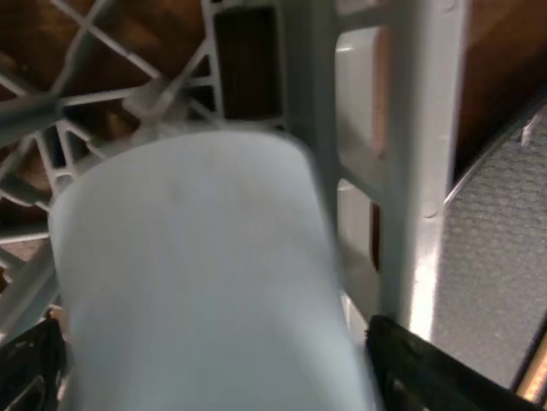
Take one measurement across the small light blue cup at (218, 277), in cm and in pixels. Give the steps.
Physical size: about 6.0 cm
Opposite edges: (61, 295), (335, 265)
Apparent size = sqrt((335 - 61)^2 + (295 - 265)^2) = 276 px
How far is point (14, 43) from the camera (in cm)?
14.7
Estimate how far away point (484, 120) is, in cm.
17.2
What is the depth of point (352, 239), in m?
0.121
